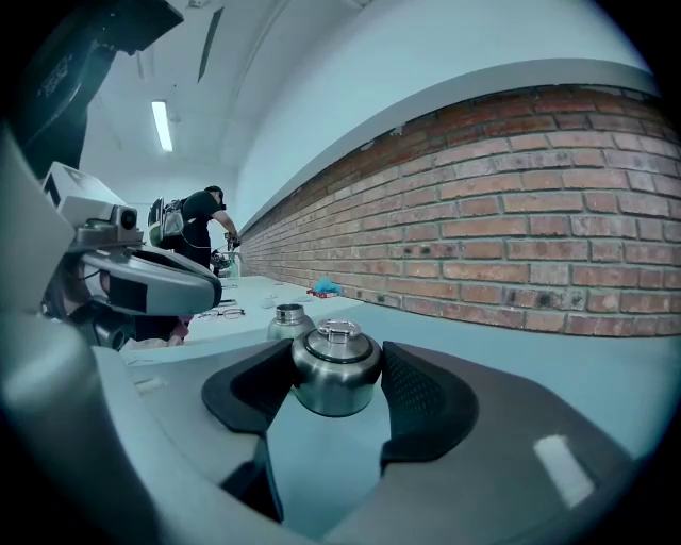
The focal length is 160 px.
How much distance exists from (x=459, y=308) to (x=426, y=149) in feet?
1.65

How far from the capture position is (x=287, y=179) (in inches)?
34.25

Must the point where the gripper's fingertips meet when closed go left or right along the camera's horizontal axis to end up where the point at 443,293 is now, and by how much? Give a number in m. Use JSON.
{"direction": "right", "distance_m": 0.308}

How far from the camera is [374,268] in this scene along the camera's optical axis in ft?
1.98

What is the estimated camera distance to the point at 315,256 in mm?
900

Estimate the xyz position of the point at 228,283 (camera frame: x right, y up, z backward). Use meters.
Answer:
(-0.828, -0.103, -1.047)

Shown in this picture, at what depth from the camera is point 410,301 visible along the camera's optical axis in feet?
1.63

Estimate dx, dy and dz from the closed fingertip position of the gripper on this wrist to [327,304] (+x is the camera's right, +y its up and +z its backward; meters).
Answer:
(-0.042, -0.084, -0.506)

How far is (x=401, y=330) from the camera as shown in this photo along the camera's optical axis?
1.232 feet

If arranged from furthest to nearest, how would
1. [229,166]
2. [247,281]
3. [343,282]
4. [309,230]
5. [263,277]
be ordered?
1. [229,166]
2. [263,277]
3. [247,281]
4. [309,230]
5. [343,282]

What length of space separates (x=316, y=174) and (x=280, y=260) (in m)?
0.78

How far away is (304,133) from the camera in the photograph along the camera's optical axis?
0.72 meters

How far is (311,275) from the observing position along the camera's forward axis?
945mm

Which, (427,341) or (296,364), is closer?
(296,364)

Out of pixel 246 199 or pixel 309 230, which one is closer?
pixel 309 230

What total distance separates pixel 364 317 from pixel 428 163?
0.53 m

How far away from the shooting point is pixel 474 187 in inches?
12.98

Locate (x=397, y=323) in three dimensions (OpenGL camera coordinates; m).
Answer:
(0.163, -0.150, -0.424)

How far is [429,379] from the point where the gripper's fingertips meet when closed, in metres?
0.07

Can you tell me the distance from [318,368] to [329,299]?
619 millimetres

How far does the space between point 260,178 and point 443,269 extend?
172.6cm

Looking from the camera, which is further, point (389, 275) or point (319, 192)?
point (319, 192)

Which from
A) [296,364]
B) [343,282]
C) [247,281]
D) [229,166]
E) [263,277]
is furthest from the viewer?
[229,166]

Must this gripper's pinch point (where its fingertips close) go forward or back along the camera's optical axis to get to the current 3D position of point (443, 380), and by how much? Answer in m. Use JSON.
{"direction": "back", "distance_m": 0.060}

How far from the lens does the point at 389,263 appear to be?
54.9 cm

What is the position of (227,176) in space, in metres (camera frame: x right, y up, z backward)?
(-2.574, 2.147, -2.906)

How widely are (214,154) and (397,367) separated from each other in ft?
13.86
